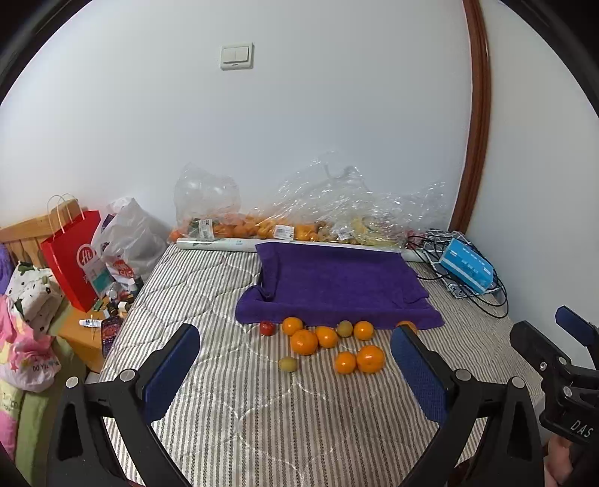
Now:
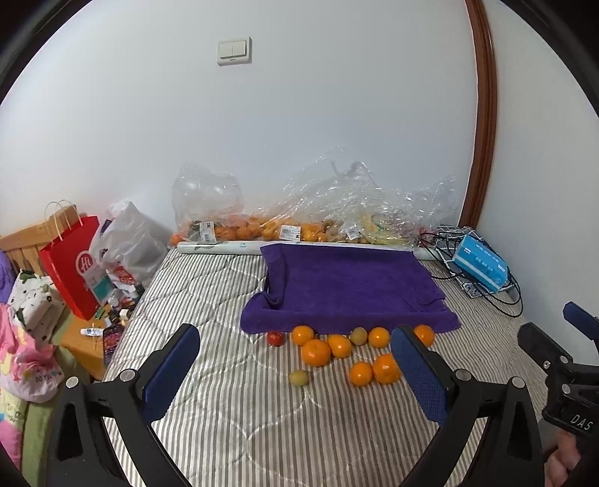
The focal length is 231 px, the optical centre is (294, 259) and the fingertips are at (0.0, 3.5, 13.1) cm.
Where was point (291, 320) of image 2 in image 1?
[283, 312]
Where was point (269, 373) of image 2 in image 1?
[261, 360]
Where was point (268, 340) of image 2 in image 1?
[260, 330]
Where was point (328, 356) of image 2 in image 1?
[315, 346]
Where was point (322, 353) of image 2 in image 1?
[310, 343]
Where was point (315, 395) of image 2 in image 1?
[302, 381]
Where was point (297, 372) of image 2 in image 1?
[286, 359]
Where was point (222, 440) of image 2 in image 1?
[215, 421]
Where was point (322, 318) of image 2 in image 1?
[312, 311]
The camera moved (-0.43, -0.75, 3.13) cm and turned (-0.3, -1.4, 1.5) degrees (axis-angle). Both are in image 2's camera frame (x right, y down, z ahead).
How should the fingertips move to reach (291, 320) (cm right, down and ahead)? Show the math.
Match in image 1: (283, 312)
Lens distortion: small
Without the rotation = (283, 312) rotated by (0.3, 1.4, -1.5) degrees = (290, 311)
Parallax in y = 311 − 320 = -9 px, too small to triangulate
Depth ≈ 34.6 cm
Right of the camera ≈ -0.4 cm
Down from the camera ≈ 9.3 cm
Offset = (right, down, depth) − fingertips = (-0.4, 9.3, 34.6) − (0.0, 3.5, 13.1) = (-0.4, 5.8, 21.5) cm
Would the fingertips close on that exact spot? no
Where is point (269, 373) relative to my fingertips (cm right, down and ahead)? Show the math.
Match in image 1: (261, 360)
Lens distortion: too large to triangulate
Depth ≈ 29.5 cm
Right of the camera ≈ -3.5 cm
Down from the camera ≈ 15.9 cm
Offset = (right, down, depth) − fingertips = (-3.5, 15.9, 29.5) − (0.0, 3.5, 13.1) = (-3.5, 12.4, 16.4) cm
Would the fingertips close on that exact spot? no
